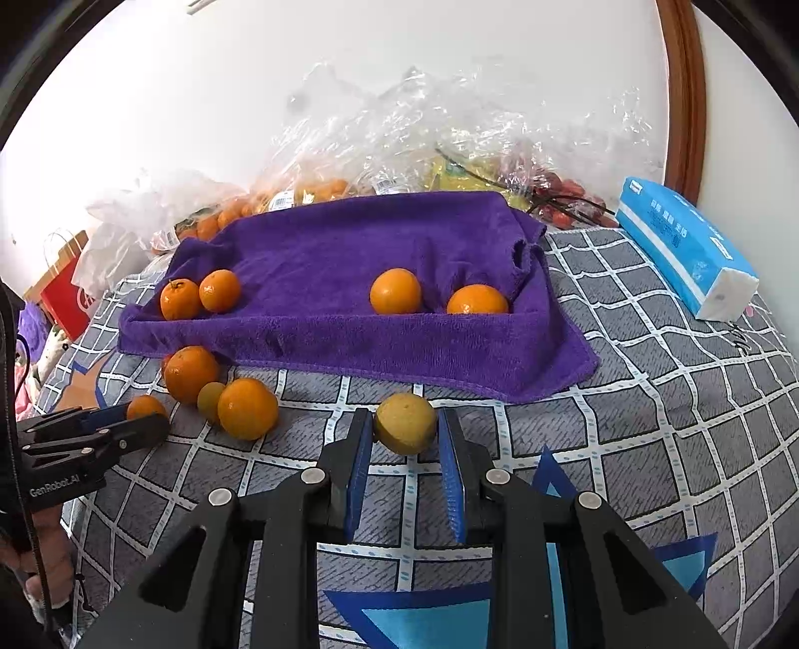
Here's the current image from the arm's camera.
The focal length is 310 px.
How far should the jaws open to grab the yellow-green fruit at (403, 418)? 0.023 m
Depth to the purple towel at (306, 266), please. 0.274 m
